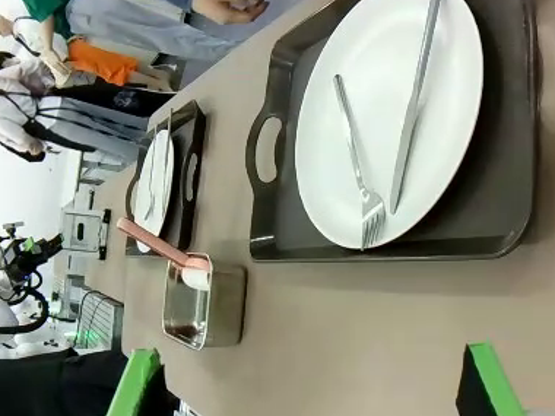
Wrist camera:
(1) Looking at this photo, what's the depth of pixel (330, 267)? Use centimeters. A rough figure will do. Number only.
Solution: 54
(2) For this image, determine the depth of pixel (13, 256). Use centimeters. A rough figure will do. Number only.
Solution: 119
(3) Which object lies further away from the lens, pixel (154, 289) or pixel (368, 308)?
Solution: pixel (154, 289)
(4) Find the depth of pixel (234, 375). Use centimeters. A rough figure will do. Number only.
Solution: 68
(5) What's the distance between pixel (368, 308) and pixel (234, 375)? Use centimeters. A rough figure will do. Number only.
Solution: 29
(6) Is pixel (288, 213) set back farther from the camera than pixel (511, 292)?
Solution: Yes.
